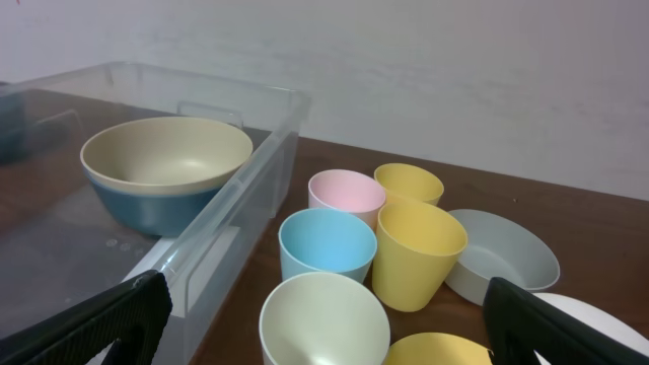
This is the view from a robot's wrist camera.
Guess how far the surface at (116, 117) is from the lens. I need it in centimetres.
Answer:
About 42.9 cm from the camera.
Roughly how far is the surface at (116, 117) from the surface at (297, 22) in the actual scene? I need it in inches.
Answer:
Roughly 12.0 in in a straight line.
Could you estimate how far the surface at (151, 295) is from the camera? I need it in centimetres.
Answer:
Somewhere near 8.7 cm.
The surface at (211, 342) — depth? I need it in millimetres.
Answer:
About 258 mm from the camera.
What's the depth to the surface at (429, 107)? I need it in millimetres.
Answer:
I'd estimate 560 mm.
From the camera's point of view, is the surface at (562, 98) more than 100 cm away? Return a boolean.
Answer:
false
